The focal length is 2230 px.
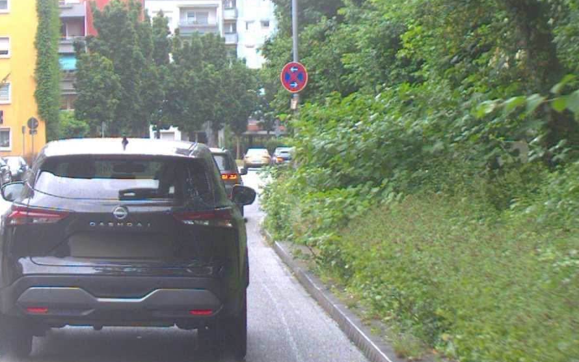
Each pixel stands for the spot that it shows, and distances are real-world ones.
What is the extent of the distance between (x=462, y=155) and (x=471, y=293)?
33.5 feet

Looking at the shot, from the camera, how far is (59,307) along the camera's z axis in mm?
14858

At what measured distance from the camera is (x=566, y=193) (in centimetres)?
2316

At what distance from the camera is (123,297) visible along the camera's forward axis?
14896mm

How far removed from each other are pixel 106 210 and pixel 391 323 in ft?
14.8

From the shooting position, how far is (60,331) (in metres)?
14.9

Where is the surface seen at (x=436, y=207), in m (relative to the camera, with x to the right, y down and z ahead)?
(1.42, 0.25, 21.69)

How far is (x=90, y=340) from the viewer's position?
49.2 ft

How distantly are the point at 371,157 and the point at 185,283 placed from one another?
10.5 m

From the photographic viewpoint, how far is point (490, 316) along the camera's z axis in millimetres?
14464

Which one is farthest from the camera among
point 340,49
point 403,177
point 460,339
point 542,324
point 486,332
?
point 340,49

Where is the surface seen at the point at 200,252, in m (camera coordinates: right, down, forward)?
(-0.59, 0.48, 14.96)

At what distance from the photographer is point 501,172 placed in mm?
26866

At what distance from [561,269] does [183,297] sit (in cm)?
314

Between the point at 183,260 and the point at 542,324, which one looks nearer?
the point at 542,324

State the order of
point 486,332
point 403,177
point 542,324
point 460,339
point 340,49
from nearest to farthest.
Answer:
point 542,324
point 486,332
point 460,339
point 403,177
point 340,49

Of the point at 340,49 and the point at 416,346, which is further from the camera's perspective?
the point at 340,49

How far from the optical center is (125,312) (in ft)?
48.8

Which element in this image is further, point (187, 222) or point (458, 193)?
point (458, 193)

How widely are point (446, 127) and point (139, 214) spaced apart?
10044 millimetres

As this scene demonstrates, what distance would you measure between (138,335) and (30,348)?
75 centimetres

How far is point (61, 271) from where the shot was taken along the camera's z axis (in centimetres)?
1491

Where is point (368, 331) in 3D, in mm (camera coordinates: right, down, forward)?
(656, 1240, 18573)
